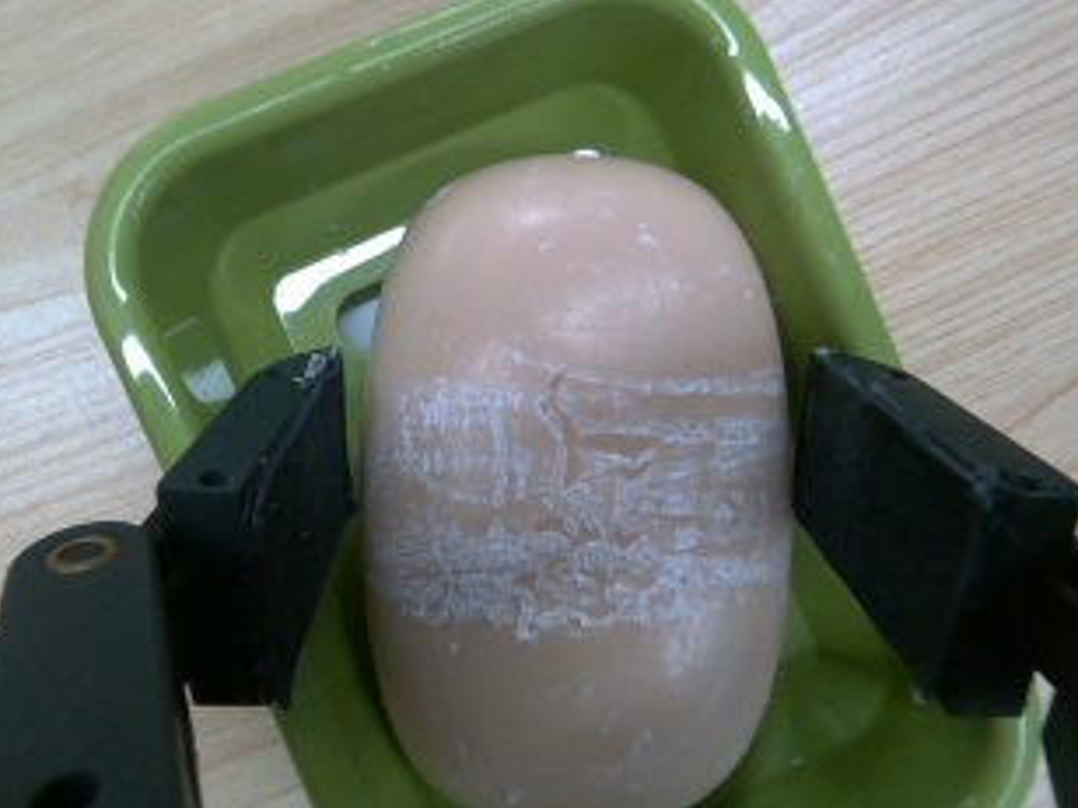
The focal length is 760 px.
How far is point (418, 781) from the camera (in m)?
0.089
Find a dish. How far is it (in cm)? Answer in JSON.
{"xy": [607, 64], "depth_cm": 10.6}
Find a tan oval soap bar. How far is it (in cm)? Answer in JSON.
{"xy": [575, 505], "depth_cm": 7.8}
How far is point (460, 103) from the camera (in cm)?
10.3
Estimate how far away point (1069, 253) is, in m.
0.136
